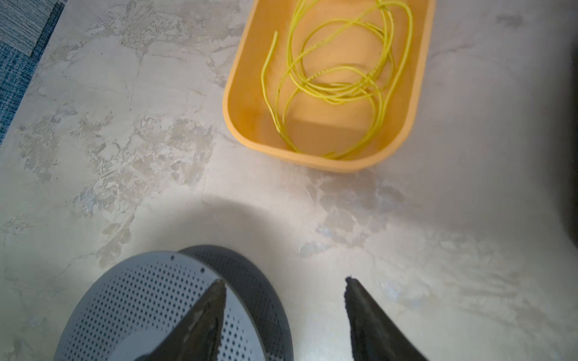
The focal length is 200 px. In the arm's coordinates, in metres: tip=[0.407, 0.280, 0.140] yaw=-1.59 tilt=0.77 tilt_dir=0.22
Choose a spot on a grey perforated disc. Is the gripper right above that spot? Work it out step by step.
Grey perforated disc: pixel (141, 297)
Where the gripper would land: (310, 263)
Error right in the image ~ -0.136 m
Error up in the image ~ -0.020 m
Image right, in the arm's axes = (cos(yaw), sin(yaw)) = (cos(-1.59), sin(-1.59)) = (-0.019, -1.000)
Image up, in the arm's axes = (-sin(yaw), cos(yaw)) = (1.000, -0.019)
Move = error right * image right + error up * image up = -0.136 * (-0.019, -1.000) + (-0.020) * (1.000, -0.019) = (-0.017, 0.136) m
New position = tip + move = (0.407, 0.280) + (-0.017, 0.136) = (0.390, 0.416) m
Length of the move = sqrt((-0.017)**2 + 0.136**2) = 0.137 m
Lined up (within 0.02 m)? 0.137 >= 0.02, so no
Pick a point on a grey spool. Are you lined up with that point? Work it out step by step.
Grey spool: pixel (250, 283)
Where the gripper would land: (310, 263)
Error right in the image ~ -0.064 m
Error up in the image ~ -0.018 m
Image right, in the arm's axes = (cos(yaw), sin(yaw)) = (cos(-1.59), sin(-1.59)) = (-0.019, -1.000)
Image up, in the arm's axes = (-sin(yaw), cos(yaw)) = (1.000, -0.019)
Move = error right * image right + error up * image up = -0.064 * (-0.019, -1.000) + (-0.018) * (1.000, -0.019) = (-0.017, 0.064) m
New position = tip + move = (0.407, 0.280) + (-0.017, 0.064) = (0.390, 0.344) m
Length of the move = sqrt((-0.017)**2 + 0.064**2) = 0.066 m
Lined up (within 0.02 m)? 0.066 >= 0.02, so no
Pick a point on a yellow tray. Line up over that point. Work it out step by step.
Yellow tray: pixel (326, 127)
Where the gripper would land: (310, 263)
Error right in the image ~ 0.024 m
Error up in the image ~ 0.137 m
Image right, in the arm's axes = (cos(yaw), sin(yaw)) = (cos(-1.59), sin(-1.59)) = (-0.019, -1.000)
Image up, in the arm's axes = (-sin(yaw), cos(yaw)) = (1.000, -0.019)
Move = error right * image right + error up * image up = 0.024 * (-0.019, -1.000) + 0.137 * (1.000, -0.019) = (0.137, -0.027) m
New position = tip + move = (0.407, 0.280) + (0.137, -0.027) = (0.544, 0.253) m
Length of the move = sqrt(0.137**2 + (-0.027)**2) = 0.140 m
Lined up to begin with (within 0.02 m)? 0.140 >= 0.02, so no
